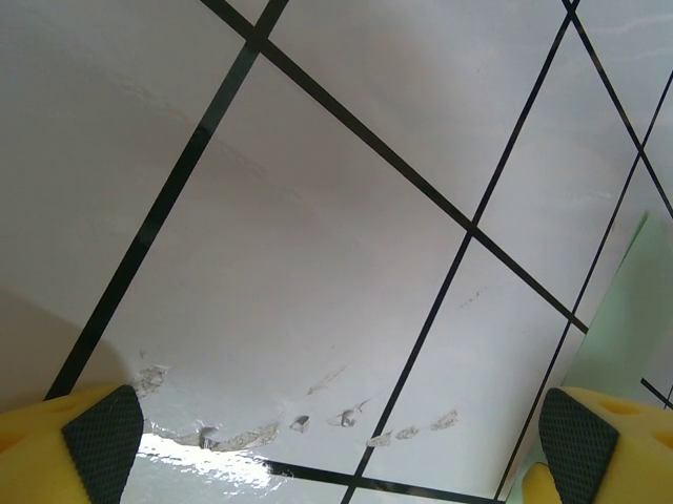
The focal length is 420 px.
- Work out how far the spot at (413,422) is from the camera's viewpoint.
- About 15.7 centimeters
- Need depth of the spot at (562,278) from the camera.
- About 20.0 centimeters
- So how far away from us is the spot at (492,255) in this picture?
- About 16.6 centimeters
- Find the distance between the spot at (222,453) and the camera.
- About 11.4 centimeters
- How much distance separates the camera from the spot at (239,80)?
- About 9.9 centimeters
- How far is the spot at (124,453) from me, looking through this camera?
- About 8.9 centimeters
